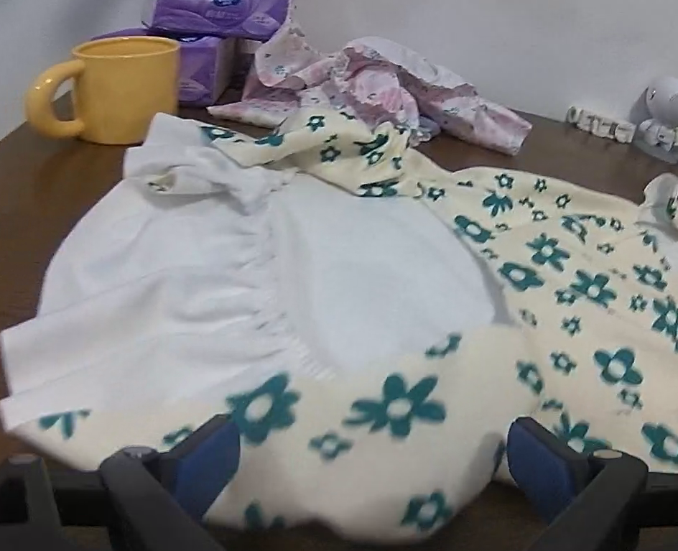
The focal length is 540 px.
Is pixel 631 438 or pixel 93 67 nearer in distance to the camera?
pixel 631 438

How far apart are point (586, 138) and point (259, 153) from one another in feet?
1.823

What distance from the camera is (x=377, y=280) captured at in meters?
0.288

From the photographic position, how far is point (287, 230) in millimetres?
311

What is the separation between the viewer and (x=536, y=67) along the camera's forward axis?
722 mm

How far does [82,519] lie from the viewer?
86 mm

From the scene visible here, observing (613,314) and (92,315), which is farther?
(613,314)

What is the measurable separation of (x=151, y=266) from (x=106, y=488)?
18.1 cm

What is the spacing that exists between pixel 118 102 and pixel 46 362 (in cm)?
27.1

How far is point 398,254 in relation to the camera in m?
0.316

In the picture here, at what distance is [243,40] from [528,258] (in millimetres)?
375

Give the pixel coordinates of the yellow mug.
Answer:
(116,88)

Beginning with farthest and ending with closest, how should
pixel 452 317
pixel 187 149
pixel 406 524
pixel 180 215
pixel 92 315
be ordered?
pixel 187 149
pixel 180 215
pixel 452 317
pixel 92 315
pixel 406 524

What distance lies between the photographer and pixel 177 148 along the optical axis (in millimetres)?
352

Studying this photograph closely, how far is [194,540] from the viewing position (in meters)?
0.069

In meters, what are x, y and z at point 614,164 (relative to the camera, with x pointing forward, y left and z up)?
(0.609, -0.350, 0.146)

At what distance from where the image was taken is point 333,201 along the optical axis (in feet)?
1.170

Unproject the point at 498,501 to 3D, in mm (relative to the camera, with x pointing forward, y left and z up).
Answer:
(187, -61, -88)
